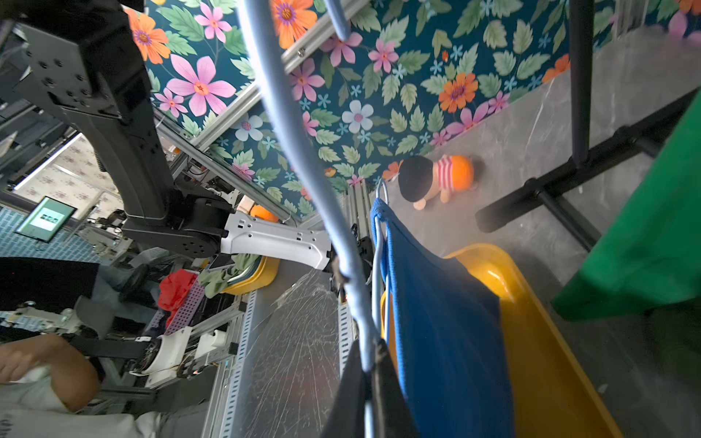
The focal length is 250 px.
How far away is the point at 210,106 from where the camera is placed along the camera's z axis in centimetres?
61.0

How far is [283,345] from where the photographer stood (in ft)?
2.14

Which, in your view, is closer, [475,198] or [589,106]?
[589,106]

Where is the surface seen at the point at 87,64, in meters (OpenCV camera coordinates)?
(-0.249, -0.125, 0.222)

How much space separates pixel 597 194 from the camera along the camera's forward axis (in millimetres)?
425

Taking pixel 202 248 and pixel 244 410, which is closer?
pixel 202 248

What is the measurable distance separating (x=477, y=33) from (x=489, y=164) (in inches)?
11.16

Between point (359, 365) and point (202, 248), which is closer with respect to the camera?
point (359, 365)

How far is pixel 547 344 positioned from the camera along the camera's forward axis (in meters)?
0.34

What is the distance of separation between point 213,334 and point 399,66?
1.04 meters

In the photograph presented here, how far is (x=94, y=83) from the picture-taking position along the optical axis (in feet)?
0.77

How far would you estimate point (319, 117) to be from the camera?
0.67m

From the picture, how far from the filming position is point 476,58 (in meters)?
0.61

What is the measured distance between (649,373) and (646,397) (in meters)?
0.03

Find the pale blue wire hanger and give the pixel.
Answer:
(288, 114)

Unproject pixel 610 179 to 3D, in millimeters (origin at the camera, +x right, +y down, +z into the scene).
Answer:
(431, -55, 426)

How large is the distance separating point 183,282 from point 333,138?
1256 millimetres

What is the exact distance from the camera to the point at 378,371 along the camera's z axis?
0.239 feet
